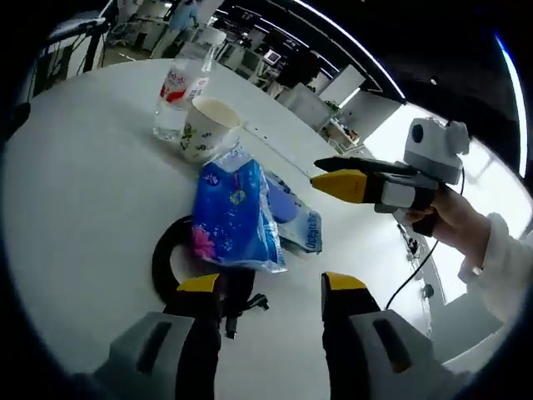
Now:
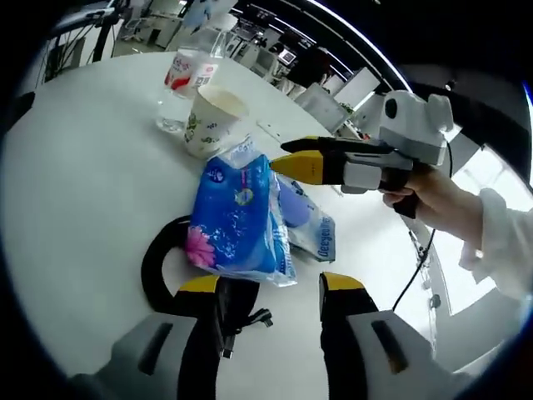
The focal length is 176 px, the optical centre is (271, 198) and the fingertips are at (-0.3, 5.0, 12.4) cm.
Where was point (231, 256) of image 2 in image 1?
[230, 249]
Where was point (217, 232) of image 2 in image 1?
[216, 229]
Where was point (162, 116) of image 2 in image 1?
[158, 125]
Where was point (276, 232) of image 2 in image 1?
[267, 227]
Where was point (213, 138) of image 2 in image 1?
[207, 146]
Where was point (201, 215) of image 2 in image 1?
[201, 215]
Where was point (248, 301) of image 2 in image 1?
[246, 287]
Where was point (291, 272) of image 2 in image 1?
[282, 261]
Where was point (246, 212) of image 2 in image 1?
[240, 210]
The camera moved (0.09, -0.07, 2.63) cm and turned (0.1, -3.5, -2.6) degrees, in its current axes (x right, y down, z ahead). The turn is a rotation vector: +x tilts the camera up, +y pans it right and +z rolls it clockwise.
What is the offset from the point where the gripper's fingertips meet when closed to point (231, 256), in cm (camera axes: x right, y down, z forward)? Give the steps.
Match in image 1: (230, 249)
Lens distortion: small
Corrected for the turn = (230, 249) rotated by (-0.1, 3.5, 2.6) degrees = (239, 247)
Parallax in y = 247 - 256 = -9 px, too small to triangulate
Depth ~ 13.0 cm
Right of the camera ~ -3.1 cm
Down from the camera ~ 4.5 cm
From the fingertips = (right, down, depth) - fingertips = (-3.1, 4.5, 13.0) - (-0.3, 5.0, 12.4) = (-2.8, -0.5, 0.6) cm
Would closing now pinch that exact spot? maybe
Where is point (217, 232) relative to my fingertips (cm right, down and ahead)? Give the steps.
Match in image 1: (216, 229)
Lens distortion: small
Corrected for the turn = (216, 229) rotated by (-0.1, 3.5, 2.6) degrees = (226, 227)
Parallax in x = 226 - 217 = 9 px, too small to triangulate
Depth ~ 14.2 cm
Right of the camera ~ -4.6 cm
Down from the camera ~ 2.9 cm
From the fingertips = (right, down, depth) - fingertips = (-4.6, 2.9, 14.2) - (-0.3, 5.0, 12.4) = (-4.3, -2.1, 1.8) cm
Would closing now pinch that exact spot? no
